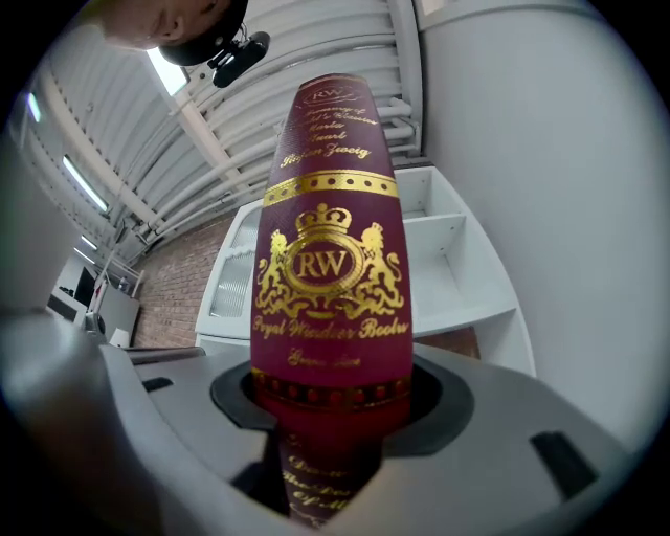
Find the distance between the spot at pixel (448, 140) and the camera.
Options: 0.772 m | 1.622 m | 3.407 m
0.772 m
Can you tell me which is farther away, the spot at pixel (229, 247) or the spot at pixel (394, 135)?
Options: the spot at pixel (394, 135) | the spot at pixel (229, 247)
the spot at pixel (394, 135)
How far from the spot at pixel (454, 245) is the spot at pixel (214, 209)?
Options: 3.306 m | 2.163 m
2.163 m
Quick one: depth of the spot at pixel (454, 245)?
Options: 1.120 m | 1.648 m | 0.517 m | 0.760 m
0.517 m
